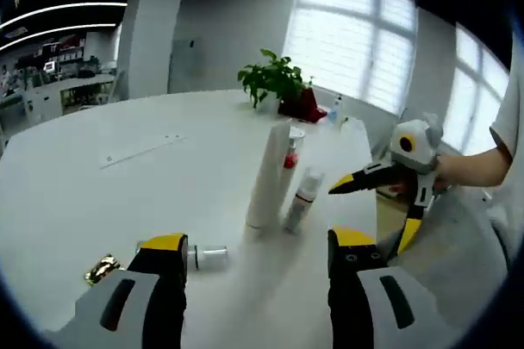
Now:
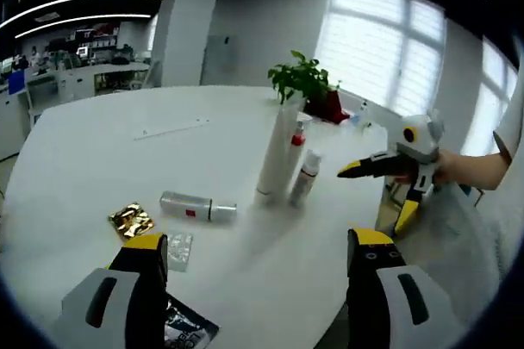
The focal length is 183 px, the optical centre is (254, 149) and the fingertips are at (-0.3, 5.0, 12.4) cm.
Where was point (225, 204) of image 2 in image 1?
[213, 248]
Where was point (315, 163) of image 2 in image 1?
[312, 187]
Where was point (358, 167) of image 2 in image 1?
[351, 182]
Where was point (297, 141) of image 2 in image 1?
[290, 163]
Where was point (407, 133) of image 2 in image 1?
[403, 143]
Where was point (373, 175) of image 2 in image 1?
[367, 188]
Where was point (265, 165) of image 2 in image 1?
[256, 195]
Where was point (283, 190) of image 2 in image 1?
[277, 217]
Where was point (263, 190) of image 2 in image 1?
[255, 225]
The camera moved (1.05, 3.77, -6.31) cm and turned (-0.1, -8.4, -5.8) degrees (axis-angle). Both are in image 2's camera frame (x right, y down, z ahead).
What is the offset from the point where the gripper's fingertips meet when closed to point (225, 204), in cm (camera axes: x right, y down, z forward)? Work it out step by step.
In image 1: (213, 248)
Lens distortion: too large to triangulate
Depth by eye ~ 28.0 cm
Right of the camera ~ -4.7 cm
Down from the camera ~ 8.8 cm
Offset = (right, down, depth) - fingertips = (-4.7, 8.8, 28.0) - (-0.3, 5.0, 12.4) = (-4.4, 3.8, 15.6) cm
Would the fingertips close on that exact spot? no
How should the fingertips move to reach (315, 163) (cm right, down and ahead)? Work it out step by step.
In image 1: (312, 187)
Lens distortion: small
With the camera's turn undone = (312, 187) rotated by (0.1, 8.4, 5.8) degrees = (339, 196)
Disparity in y = 196 - 163 = 33 px
Pixels from centre = 196 - 149 = 47 px
Depth = (focal length * move down - pixels from centre * move ahead) / disparity = (183 * 3.77 - 47 * (-6.31)) / 33 = (689.91 - (-296.57)) / 33 = 986.48 / 33 = 29.9 cm
Right of the camera ~ 10.2 cm
Down from the camera ~ 2.4 cm
Offset = (right, down, depth) - fingertips = (10.2, 2.4, 29.9) - (-0.3, 5.0, 12.4) = (10.5, -2.6, 17.5) cm
Would the fingertips close on that exact spot? no
